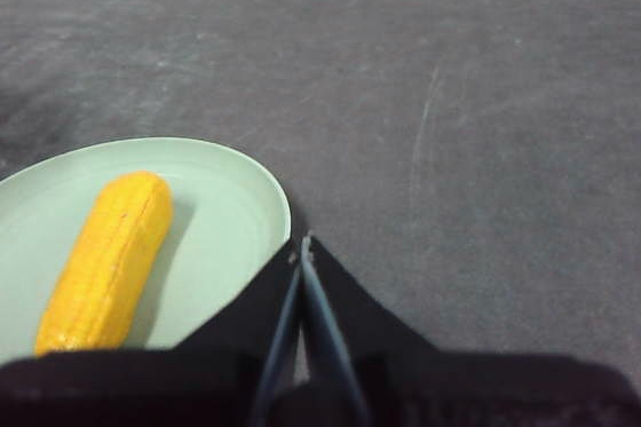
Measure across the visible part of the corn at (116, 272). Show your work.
Actual size ≈ 3.8 cm
Edge pixels: (71, 254), (143, 284)
Size in pixels = √((143 − 71)² + (284 − 254)²) = 78 px
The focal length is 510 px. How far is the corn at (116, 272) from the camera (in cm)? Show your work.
Distance from the camera = focal length × actual size ÷ size in pixels = 510 × 3.8 ÷ 78 = 24.8 cm
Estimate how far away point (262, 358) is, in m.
0.076
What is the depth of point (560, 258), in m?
0.291
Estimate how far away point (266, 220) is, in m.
0.313
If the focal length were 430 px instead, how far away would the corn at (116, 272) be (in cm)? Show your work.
Distance from the camera = focal length × actual size ÷ size in pixels = 430 × 3.8 ÷ 78 = 20.9 cm
